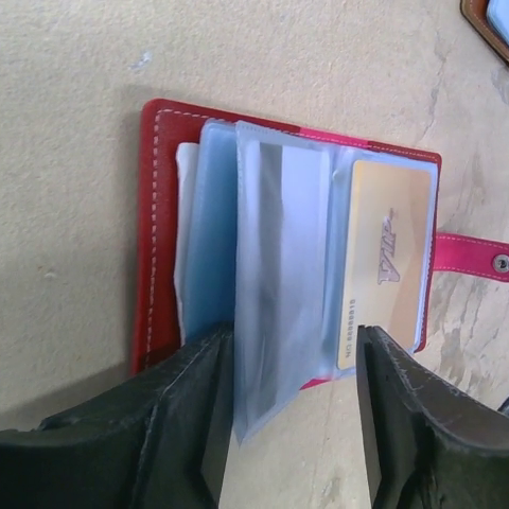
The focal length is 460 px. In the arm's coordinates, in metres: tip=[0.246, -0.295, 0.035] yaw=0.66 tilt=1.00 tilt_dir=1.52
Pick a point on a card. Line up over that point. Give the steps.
Card: at (391, 217)
Going straight down, the gripper lands at: (283, 327)
Gap right in the image ≈ 0.067 m
Gap up in the image ≈ 0.034 m
Image right, in the arm's axes = (cos(yaw), sin(yaw)) = (cos(0.66), sin(0.66)) = (0.790, 0.613)
Image up, in the arm's axes = (-sin(yaw), cos(yaw)) = (-0.613, 0.790)
Move = gap right × image right + gap up × image up = 0.067 × (0.790, 0.613) + 0.034 × (-0.613, 0.790) = (0.032, 0.068) m
New position = tip + move = (0.246, -0.295) + (0.032, 0.068) = (0.278, -0.227) m
Distance to move = √(0.032² + 0.068²) = 0.075 m
Lined up before the move (within 0.02 m)? 0.075 ≥ 0.02, so no
